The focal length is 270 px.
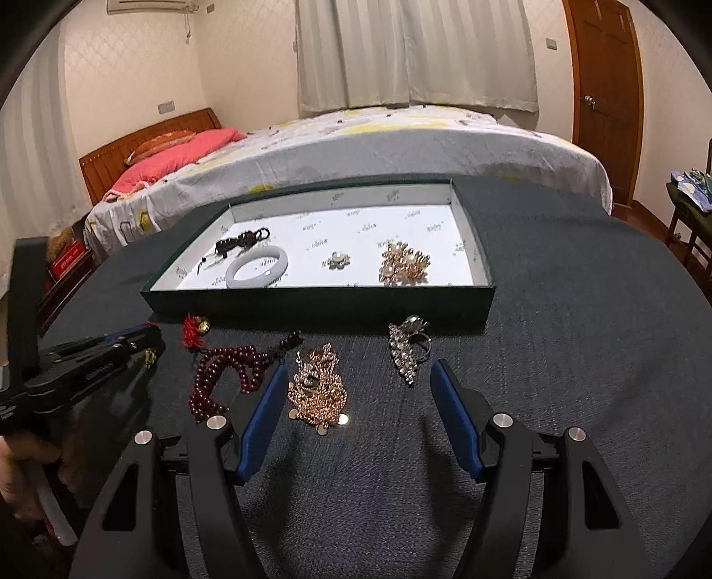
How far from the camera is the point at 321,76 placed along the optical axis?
140.1 centimetres

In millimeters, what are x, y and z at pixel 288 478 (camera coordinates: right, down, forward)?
(-38, 94, 118)

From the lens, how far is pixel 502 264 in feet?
0.73

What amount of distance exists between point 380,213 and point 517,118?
1878 millimetres

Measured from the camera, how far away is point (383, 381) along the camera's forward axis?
6.21 inches

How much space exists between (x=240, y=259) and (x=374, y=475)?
0.817 feet

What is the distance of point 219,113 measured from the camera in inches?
66.36

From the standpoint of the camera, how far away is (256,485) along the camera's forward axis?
0.12 m

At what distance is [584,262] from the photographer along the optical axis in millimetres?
207

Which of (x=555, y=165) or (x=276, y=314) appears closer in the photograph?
(x=276, y=314)

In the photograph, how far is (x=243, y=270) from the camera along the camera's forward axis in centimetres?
27.3

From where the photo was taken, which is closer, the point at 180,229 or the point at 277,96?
the point at 180,229

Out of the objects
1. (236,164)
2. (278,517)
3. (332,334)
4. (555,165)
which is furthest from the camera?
(236,164)

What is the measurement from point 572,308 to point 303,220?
0.32 meters

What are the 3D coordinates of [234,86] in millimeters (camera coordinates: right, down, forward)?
(-1011, -1714, 1521)

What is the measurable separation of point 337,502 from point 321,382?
7.4 cm

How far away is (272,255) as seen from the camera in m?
0.28
